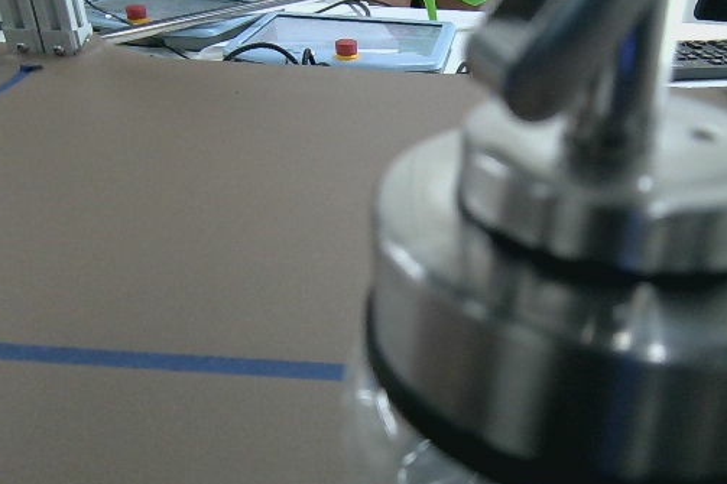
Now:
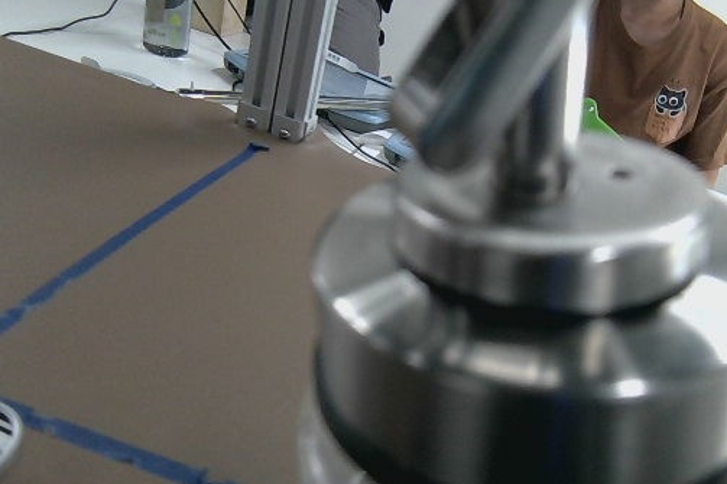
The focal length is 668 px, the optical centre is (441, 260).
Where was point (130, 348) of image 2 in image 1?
out of view
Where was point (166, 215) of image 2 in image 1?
out of view
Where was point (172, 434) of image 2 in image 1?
out of view
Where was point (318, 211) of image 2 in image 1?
[89, 108]
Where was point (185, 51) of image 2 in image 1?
hidden
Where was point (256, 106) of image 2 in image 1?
[20, 29]
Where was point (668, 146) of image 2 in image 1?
out of view
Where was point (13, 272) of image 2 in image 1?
out of view
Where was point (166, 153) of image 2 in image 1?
out of view
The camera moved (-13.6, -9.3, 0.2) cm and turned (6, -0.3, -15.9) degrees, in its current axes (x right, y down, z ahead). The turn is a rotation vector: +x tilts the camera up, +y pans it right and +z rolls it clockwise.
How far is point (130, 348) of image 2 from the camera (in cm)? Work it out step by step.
In image 1: out of view, so can't triangulate
Depth by eye ≈ 33.7 cm
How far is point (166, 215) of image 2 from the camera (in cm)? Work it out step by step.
In image 1: out of view, so can't triangulate
Depth by eye ≈ 45.4 cm
